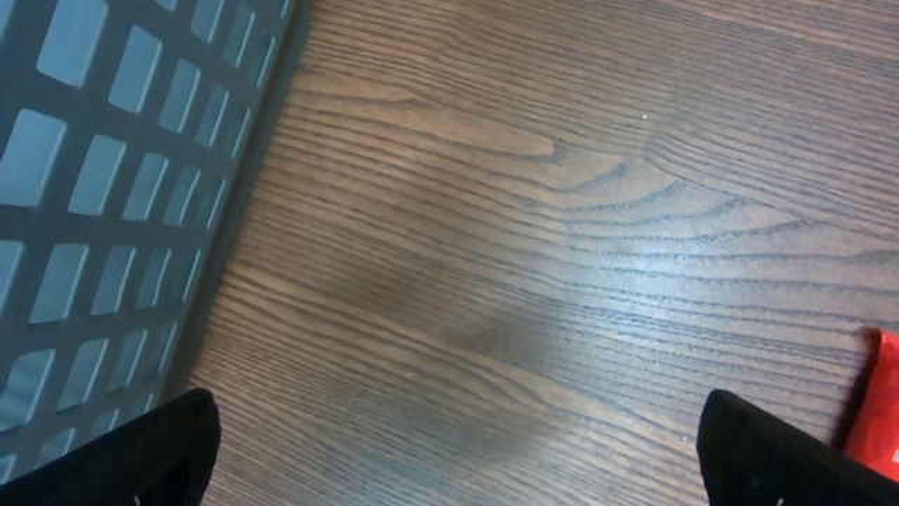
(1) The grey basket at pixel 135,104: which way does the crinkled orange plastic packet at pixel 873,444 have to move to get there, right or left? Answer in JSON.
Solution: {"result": "left"}
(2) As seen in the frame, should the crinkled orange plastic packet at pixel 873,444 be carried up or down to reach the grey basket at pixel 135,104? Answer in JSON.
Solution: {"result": "up"}
